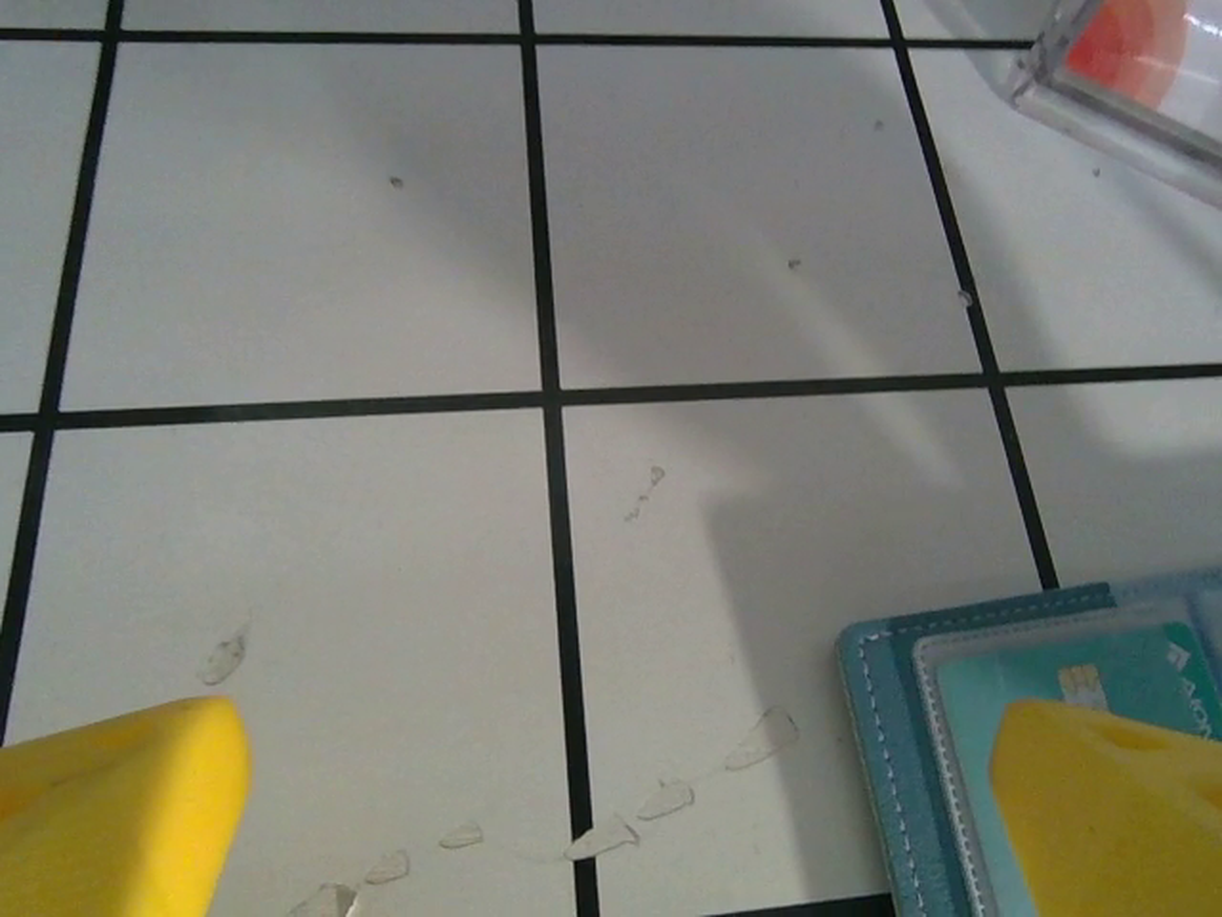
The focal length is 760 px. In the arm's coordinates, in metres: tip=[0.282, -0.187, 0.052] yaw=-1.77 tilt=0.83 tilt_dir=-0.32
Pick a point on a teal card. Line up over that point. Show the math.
Teal card: pixel (1142, 673)
Spot straight below the gripper: (585, 741)
Offset right in the picture ≈ 0.104 m
Offset up in the picture ≈ 0.012 m
Picture right, in the arm's axes = (cos(yaw), sin(yaw)) = (cos(-1.77), sin(-1.77)) = (-0.198, -0.980)
Picture up, in the arm's axes = (-sin(yaw), cos(yaw)) = (0.980, -0.198)
Move = offset right · picture right + offset up · picture up = 0.104 · (-0.198, -0.980) + 0.012 · (0.980, -0.198) = (-0.009, -0.104) m
New position = tip + move = (0.282, -0.187) + (-0.009, -0.104) = (0.273, -0.291) m
Distance to move = √((-0.009)² + (-0.104)²) = 0.104 m
Lined up to begin with (within 0.02 m)? 0.104 ≥ 0.02, so no
